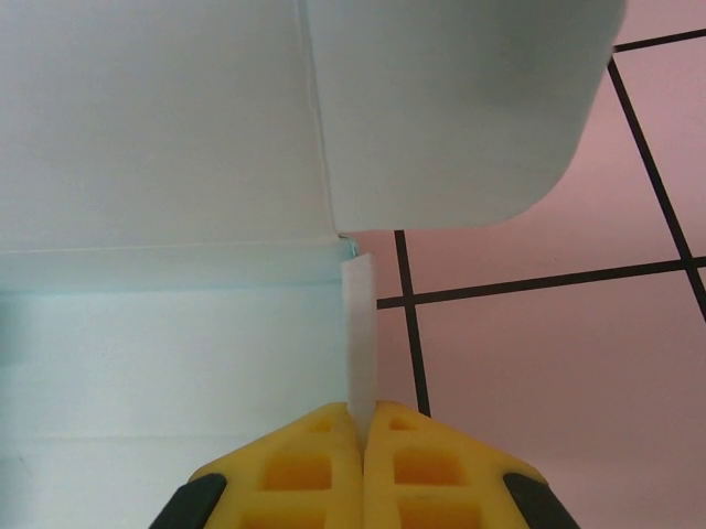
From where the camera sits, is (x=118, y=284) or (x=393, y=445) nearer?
(x=393, y=445)

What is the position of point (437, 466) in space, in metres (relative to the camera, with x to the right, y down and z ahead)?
(0.014, 0.032, 0.071)

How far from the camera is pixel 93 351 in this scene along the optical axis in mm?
173

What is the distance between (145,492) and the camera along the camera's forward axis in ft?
0.51

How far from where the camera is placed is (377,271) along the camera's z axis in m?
0.17

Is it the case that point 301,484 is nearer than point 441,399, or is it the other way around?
point 301,484

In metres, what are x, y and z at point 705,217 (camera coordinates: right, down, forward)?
(0.129, -0.019, 0.158)

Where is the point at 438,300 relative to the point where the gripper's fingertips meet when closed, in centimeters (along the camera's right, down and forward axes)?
(3.0, -2.3, 6.9)

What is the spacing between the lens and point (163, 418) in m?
0.16

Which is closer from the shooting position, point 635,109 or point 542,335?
point 542,335

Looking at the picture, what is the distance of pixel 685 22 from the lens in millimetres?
187

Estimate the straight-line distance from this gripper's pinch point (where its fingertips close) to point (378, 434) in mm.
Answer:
19

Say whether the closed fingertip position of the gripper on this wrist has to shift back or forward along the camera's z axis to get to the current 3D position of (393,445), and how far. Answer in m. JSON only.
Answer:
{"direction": "back", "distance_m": 0.022}

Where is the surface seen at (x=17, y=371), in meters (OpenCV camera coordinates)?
(-0.137, 0.042, 0.176)

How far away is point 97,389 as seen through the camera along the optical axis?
6.63 inches

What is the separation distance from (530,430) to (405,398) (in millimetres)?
42

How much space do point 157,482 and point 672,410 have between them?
176 mm

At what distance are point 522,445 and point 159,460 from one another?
0.13 meters

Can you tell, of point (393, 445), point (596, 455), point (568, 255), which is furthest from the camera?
point (568, 255)

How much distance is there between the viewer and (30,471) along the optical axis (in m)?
0.16

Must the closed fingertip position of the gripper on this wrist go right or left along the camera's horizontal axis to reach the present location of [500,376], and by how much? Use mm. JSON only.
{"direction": "right", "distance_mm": 49}

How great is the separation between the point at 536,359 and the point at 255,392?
0.10 meters

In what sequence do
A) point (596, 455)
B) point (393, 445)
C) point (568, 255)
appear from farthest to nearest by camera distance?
point (568, 255) → point (596, 455) → point (393, 445)

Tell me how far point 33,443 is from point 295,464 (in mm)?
153

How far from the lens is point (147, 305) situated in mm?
174

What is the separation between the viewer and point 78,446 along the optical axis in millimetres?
163

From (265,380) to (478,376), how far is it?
0.250 feet
